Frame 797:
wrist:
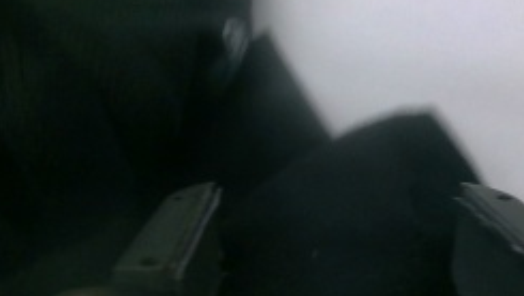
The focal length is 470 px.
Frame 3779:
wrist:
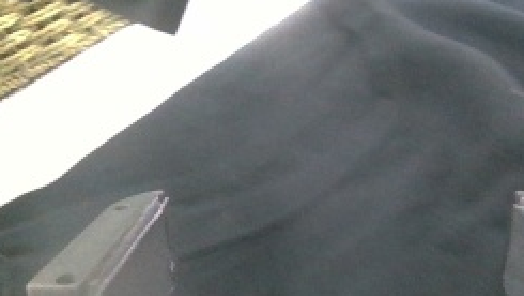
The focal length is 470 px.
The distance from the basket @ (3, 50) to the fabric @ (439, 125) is 249 millimeters.
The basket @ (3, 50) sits 287 millimeters from the camera.
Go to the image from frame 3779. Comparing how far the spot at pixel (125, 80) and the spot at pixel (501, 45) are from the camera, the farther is the spot at pixel (125, 80).
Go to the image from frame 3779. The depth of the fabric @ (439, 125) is 203 millimeters.
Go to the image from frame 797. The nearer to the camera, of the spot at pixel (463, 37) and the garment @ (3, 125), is the garment @ (3, 125).
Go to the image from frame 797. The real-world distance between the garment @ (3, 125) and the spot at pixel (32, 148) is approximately 9 millimeters.
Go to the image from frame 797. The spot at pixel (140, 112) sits 157 millimeters from the camera.
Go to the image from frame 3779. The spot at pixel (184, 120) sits 245 millimeters from the camera.
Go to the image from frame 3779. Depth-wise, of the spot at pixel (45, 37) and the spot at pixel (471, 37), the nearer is the spot at pixel (471, 37).
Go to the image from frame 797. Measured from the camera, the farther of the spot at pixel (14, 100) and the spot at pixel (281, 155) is the spot at pixel (281, 155).
